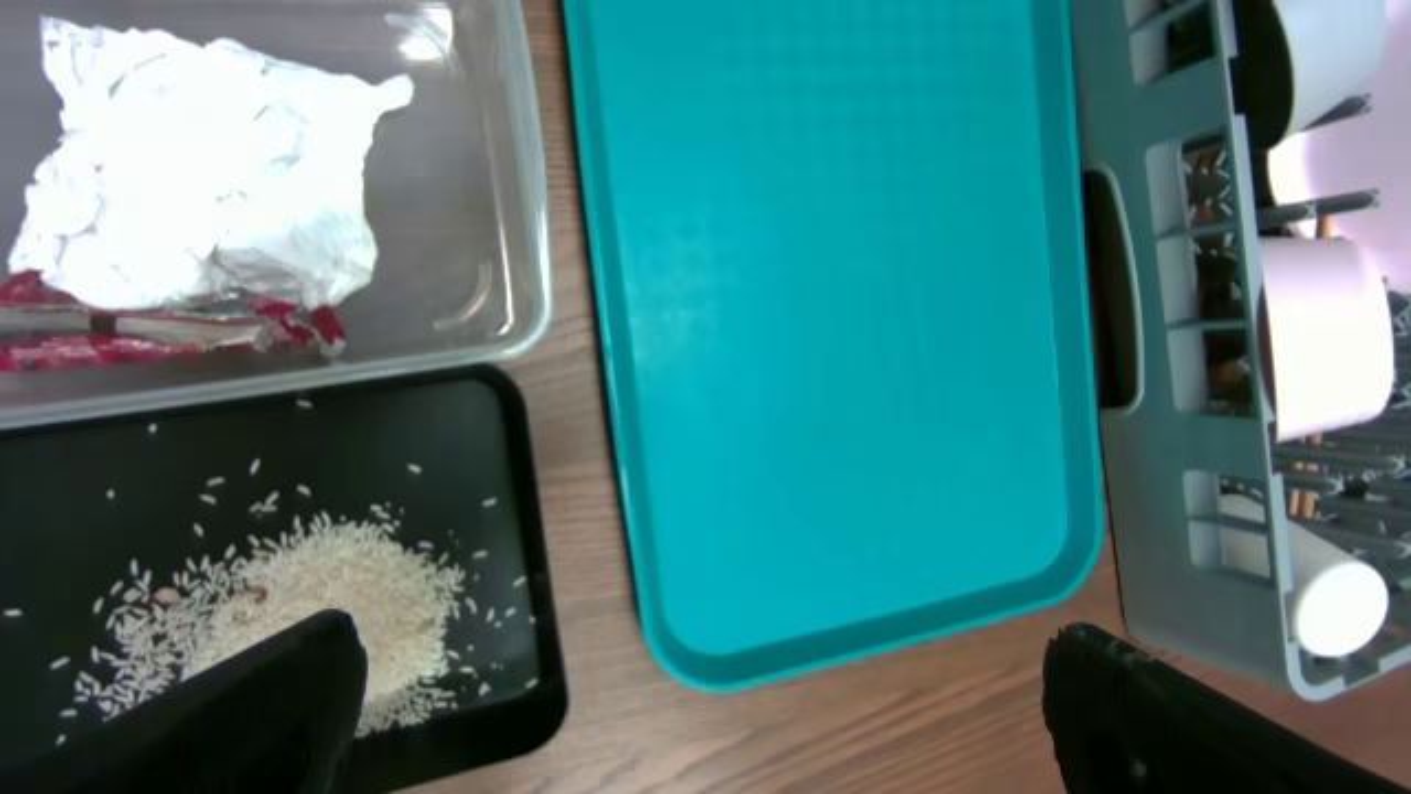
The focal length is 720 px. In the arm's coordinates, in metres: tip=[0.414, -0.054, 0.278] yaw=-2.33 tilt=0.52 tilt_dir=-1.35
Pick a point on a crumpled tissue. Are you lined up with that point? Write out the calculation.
Crumpled tissue: pixel (199, 164)
Where the gripper would land: (538, 447)
Offset right in the image ~ -0.136 m
Offset up in the image ~ 0.120 m
Image right, in the arm's axes = (cos(yaw), sin(yaw)) = (cos(-2.33), sin(-2.33)) = (-0.688, -0.725)
Image up, in the arm's axes = (-sin(yaw), cos(yaw)) = (0.725, -0.688)
Move = offset right * image right + offset up * image up = -0.136 * (-0.688, -0.725) + 0.120 * (0.725, -0.688) = (0.181, 0.016) m
New position = tip + move = (0.414, -0.054) + (0.181, 0.016) = (0.595, -0.038) m
Length of the move = sqrt(0.181**2 + 0.016**2) = 0.182 m
Lined up (within 0.02 m)? 0.182 >= 0.02, so no
